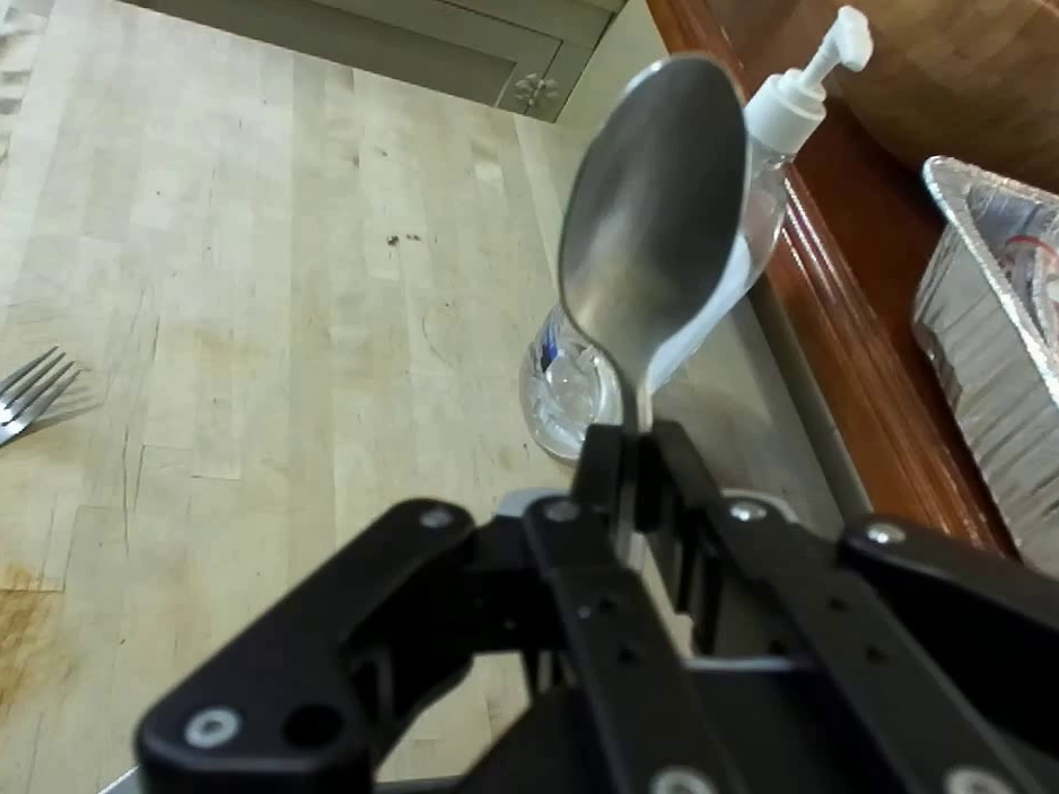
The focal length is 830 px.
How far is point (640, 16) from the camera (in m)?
1.041
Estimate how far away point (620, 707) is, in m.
0.078
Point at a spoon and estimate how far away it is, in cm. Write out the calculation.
Pixel: (651, 214)
Edges: (605, 358), (705, 57)
Size in pixels = √((705 − 605)² + (358 − 57)²) = 317 px
True size ≈ 5.8 cm
Distance = focal length × true size / size in pixels = 830 × 5.8 / 317 = 15.2 cm
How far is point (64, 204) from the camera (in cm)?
46.1
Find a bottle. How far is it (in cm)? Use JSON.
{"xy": [567, 374], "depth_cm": 47.0}
